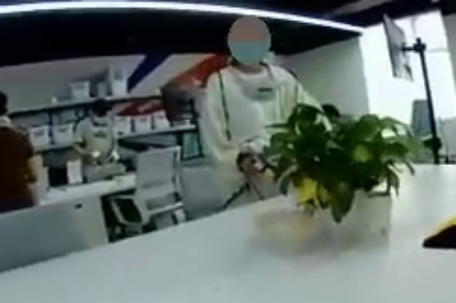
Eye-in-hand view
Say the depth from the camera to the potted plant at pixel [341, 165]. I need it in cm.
84.6cm

